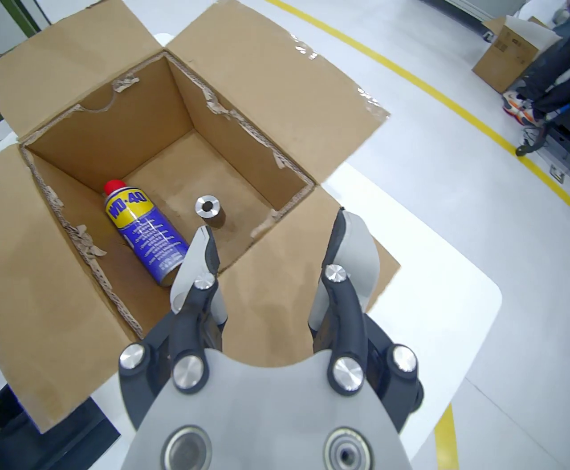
Compute the depth of the red cap at pixel [115, 187] in camera coordinates.
[A] 33.6 centimeters [B] 72.3 centimeters
[A]

By how much does the camera's distance to the small metal cylinder at pixel [209, 209] exceed its distance to the point at [230, 289]?
[A] 22.1 centimeters [B] 14.7 centimeters
[B]

need distance the red cap at pixel [115, 187] to the point at [418, 109]
[A] 45.1 centimeters [B] 172.3 centimeters [C] 336.9 centimeters [D] 88.2 centimeters
[B]

What's the distance to the point at [295, 356] from the camera position?
[A] 75.4 centimeters [B] 152.2 centimeters [C] 37.3 centimeters [D] 18.5 centimeters
[D]

